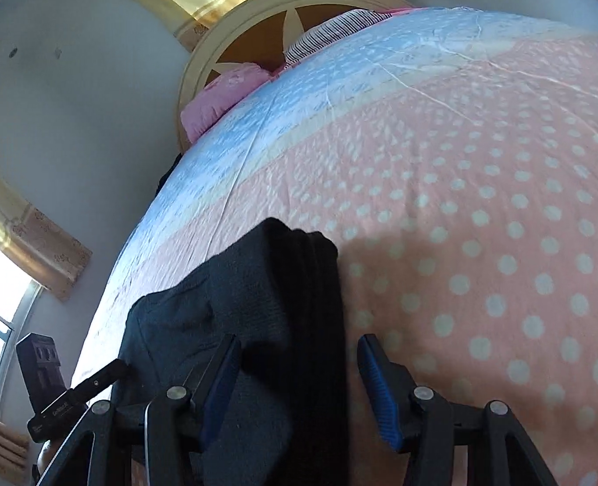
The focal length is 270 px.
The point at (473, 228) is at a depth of 4.4 inches.
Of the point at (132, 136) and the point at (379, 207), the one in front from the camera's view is the point at (379, 207).
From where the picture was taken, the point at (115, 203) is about 67.2 inches away.
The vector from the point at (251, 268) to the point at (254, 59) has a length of 71.0 inches.
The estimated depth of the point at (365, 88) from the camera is 14.1 inches.
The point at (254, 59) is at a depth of 56.6 inches.
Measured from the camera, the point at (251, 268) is 5.2 inches away.
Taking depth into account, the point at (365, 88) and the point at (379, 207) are 11.7 inches apart.
